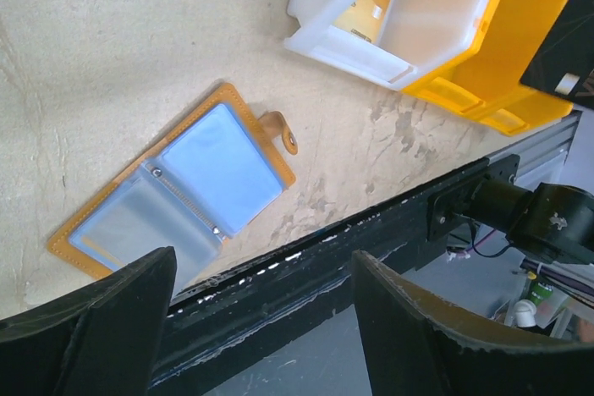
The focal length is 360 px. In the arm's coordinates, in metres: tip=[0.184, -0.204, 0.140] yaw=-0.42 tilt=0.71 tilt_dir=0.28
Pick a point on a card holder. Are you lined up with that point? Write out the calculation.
Card holder: at (207, 178)
Going straight down, the gripper lands at: (167, 170)
Gap right in the image ~ 0.028 m
Gap up in the image ~ -0.011 m
Image right, in the arm's axes = (cos(yaw), sin(yaw)) = (cos(-0.42), sin(-0.42)) = (0.913, -0.408)
Image up, in the arm's axes = (-sin(yaw), cos(yaw)) = (0.408, 0.913)
Move = gap right * image right + gap up * image up = 0.028 * (0.913, -0.408) + (-0.011) * (0.408, 0.913) = (0.021, -0.021) m
Target = tip + move = (0.184, -0.204) + (0.021, -0.021) = (0.205, -0.225) m
Length of the move = sqrt(0.021**2 + (-0.021)**2) = 0.030 m
Lined up (within 0.02 m)? 0.030 >= 0.02, so no
